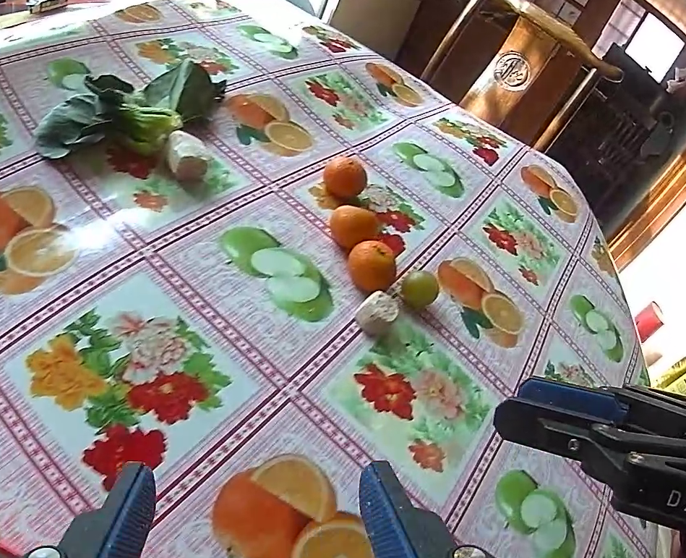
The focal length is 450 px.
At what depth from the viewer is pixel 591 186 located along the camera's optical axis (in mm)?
2413

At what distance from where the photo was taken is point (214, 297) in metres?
0.259

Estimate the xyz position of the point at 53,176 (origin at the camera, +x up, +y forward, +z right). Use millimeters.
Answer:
(82, 263, -199)

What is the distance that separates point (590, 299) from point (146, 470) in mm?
479

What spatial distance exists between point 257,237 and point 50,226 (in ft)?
0.466

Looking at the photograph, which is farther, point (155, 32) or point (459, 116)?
point (459, 116)

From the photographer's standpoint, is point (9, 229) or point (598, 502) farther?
point (598, 502)

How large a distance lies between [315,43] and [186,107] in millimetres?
270

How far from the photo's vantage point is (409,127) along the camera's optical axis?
0.509 metres

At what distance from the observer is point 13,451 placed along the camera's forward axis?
0.155m

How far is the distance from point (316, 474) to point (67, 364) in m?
0.143

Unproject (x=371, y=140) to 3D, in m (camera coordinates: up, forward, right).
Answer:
(0.150, 0.467, 0.035)

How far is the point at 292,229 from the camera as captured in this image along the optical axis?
32.6 cm

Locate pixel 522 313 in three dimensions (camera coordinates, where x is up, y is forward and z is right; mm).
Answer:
(-25, 382, 165)

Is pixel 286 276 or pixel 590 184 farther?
pixel 590 184

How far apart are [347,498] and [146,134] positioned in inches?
11.12

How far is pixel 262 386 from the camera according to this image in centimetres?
23.4

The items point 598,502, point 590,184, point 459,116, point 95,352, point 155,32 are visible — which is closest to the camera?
point 95,352

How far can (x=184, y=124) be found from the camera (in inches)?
13.86

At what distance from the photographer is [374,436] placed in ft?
0.799

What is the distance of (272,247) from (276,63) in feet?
0.915

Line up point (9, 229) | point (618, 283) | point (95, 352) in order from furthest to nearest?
point (618, 283) > point (9, 229) > point (95, 352)

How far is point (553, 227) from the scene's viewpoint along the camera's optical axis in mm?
484
